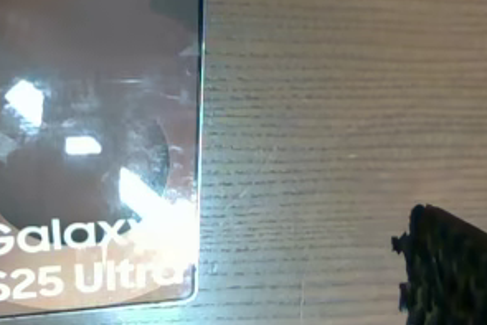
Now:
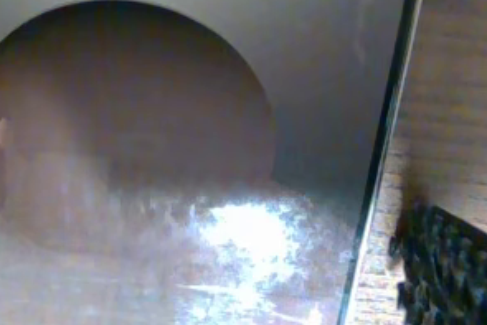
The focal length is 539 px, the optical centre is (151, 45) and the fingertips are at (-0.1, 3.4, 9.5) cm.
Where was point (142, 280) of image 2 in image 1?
[85, 80]
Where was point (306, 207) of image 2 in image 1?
[171, 24]
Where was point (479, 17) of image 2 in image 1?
out of view
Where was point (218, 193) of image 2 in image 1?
[124, 19]
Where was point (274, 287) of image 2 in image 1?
[160, 77]
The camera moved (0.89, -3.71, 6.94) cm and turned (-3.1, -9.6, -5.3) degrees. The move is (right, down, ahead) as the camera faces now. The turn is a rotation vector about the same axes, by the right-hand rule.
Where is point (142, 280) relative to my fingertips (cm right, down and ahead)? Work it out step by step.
Match in image 1: (85, 80)
Lens distortion: small
Without the rotation = (85, 80) rotated by (3.1, 9.6, 5.3) degrees = (174, 49)
Shift in y = 49 - 280 = -231 px
Pixels from centre = 49 - 45 = 4 px
Depth = (focal length × move down - pixels from centre × move ahead) / shift = (539 × (-3.71) - 4 × 6.94) / (-231) = (-1999.69 - 27.76) / (-231) = -2027.45 / (-231) = 8.8 cm
Right of the camera = (x - centre x) × depth / focal length = (142 - 151) × 8.8 / 539 = -0.1 cm
Down from the camera = (y - centre y) × depth / focal length = (280 - 45) × 8.8 / 539 = 3.8 cm
Offset = (right, down, depth) - fingertips = (-0.1, 3.8, 8.8) - (-0.1, 3.4, 9.5) = (0.0, 0.4, -0.7) cm
Would the fingertips close on that exact spot? yes
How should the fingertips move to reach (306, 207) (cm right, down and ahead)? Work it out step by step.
Match in image 1: (171, 24)
Lens distortion: small
Without the rotation = (171, 24) rotated by (3.1, 9.6, 5.3) degrees = (266, 0)
Shift in y = 0 - 207 = -207 px
Pixels from centre = 0 - 45 = -45 px
Depth = (focal length × move down - pixels from centre × move ahead) / shift = (539 × (-3.71) - (-45) × 6.94) / (-207) = (-1999.69 - (-312.3)) / (-207) = -1687.39 / (-207) = 8.2 cm
Right of the camera = (x - centre x) × depth / focal length = (306 - 151) × 8.2 / 539 = 2.4 cm
Down from the camera = (y - centre y) × depth / focal length = (207 - 45) × 8.2 / 539 = 2.5 cm
Offset = (right, down, depth) - fingertips = (2.4, 2.5, 8.2) - (-0.1, 3.4, 9.5) = (2.5, -0.9, -1.3) cm
Would the fingertips close on that exact spot? maybe
